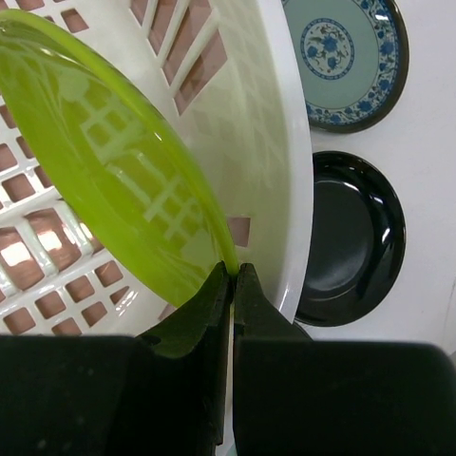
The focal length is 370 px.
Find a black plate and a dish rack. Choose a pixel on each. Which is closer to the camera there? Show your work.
Black plate: pixel (358, 237), depth ≈ 33.6 cm
Dish rack: pixel (25, 270), depth ≈ 25.2 cm
Comparison: 25.2 < 33.6
Closer to the camera: dish rack
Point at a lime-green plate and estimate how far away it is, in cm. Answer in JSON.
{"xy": [120, 165], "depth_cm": 18.8}
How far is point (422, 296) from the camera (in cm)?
37.4
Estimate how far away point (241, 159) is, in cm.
17.9
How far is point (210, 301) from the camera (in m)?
0.102
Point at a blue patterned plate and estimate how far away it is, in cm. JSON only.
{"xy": [350, 42], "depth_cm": 33.8}
